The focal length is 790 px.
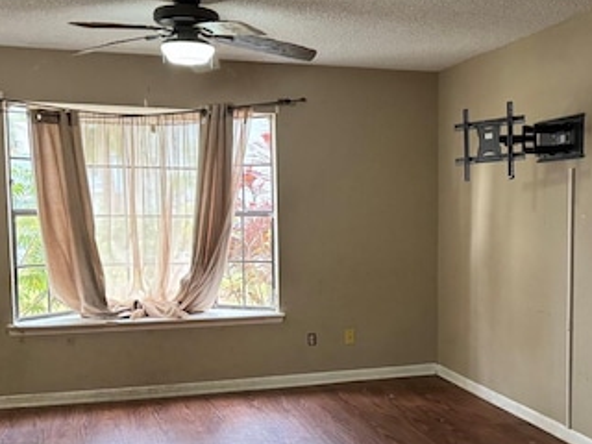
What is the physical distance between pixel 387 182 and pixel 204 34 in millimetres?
2447

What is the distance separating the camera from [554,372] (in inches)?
176

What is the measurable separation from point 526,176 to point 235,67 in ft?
7.54

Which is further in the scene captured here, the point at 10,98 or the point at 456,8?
the point at 10,98

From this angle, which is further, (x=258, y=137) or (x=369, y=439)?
(x=258, y=137)

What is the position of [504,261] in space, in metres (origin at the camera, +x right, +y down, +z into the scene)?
(1.39, 0.26, 5.10)

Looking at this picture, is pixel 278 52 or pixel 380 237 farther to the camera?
pixel 380 237

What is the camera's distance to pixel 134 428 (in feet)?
16.3

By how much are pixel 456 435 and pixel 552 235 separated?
1324 millimetres

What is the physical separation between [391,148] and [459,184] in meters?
0.63

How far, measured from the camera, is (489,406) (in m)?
5.17

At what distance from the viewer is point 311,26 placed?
15.2 ft

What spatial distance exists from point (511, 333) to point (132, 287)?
2699 millimetres

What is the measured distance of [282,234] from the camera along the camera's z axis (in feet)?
19.5

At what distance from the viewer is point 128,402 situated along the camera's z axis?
564 centimetres

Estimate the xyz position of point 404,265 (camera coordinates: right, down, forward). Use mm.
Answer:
(856, 343, 6139)

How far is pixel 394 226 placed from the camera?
6111mm

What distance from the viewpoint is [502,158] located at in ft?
15.8

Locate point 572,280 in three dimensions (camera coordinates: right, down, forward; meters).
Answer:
(1.56, 0.33, 4.27)

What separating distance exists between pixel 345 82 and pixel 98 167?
1.87m

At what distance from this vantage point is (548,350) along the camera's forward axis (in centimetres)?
454
